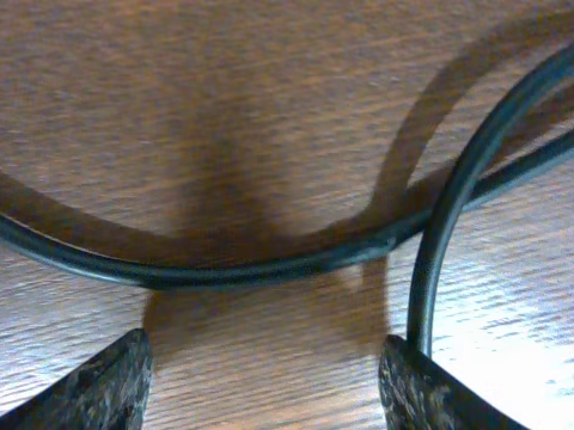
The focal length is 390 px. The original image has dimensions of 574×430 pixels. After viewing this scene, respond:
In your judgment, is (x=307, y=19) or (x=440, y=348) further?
(x=440, y=348)

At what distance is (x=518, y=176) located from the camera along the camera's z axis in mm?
96

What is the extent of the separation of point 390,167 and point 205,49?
0.169 ft

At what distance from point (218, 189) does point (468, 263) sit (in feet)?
0.223

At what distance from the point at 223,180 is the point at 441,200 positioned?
0.171 ft

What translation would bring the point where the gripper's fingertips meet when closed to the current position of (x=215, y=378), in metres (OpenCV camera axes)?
(-0.015, 0.010, 0.009)

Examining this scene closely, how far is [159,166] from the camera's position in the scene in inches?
3.59

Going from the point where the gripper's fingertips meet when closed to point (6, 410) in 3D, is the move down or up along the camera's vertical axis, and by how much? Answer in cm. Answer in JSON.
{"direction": "down", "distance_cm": 1.9}

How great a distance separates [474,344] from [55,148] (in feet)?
0.392

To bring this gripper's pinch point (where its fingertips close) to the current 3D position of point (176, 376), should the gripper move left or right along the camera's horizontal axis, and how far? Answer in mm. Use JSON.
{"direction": "left", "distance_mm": 26}

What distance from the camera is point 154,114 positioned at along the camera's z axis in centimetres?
8.8

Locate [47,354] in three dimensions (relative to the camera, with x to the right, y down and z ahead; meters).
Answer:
(-0.063, 0.037, 0.099)

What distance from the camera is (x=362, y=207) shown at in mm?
98

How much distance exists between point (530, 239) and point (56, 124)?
0.121m

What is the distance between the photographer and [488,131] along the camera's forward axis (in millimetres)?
90

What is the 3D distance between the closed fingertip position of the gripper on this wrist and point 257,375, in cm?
1.5

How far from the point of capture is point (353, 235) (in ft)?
0.325

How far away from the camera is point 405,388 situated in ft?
0.267

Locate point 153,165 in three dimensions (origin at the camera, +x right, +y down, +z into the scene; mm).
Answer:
(-32, -12, 91)

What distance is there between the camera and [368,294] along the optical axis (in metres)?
0.103

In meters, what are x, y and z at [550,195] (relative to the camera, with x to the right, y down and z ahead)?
(0.068, -0.005, 0.101)

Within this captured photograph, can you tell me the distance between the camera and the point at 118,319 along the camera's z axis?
9.8 centimetres
